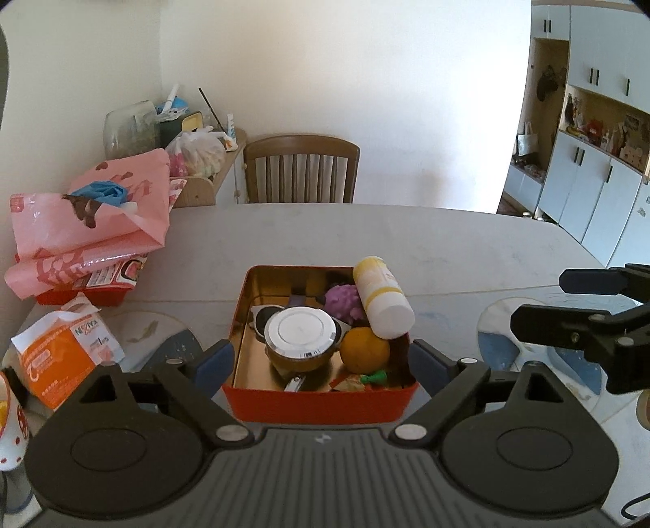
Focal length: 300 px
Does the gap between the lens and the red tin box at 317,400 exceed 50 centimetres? No
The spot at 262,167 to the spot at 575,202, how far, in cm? 245.9
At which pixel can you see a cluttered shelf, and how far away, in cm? 195,163, 66.9 centimetres
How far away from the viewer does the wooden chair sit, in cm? 119.5
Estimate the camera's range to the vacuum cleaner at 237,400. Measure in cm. Not in this picture
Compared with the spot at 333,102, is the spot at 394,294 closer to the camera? Yes
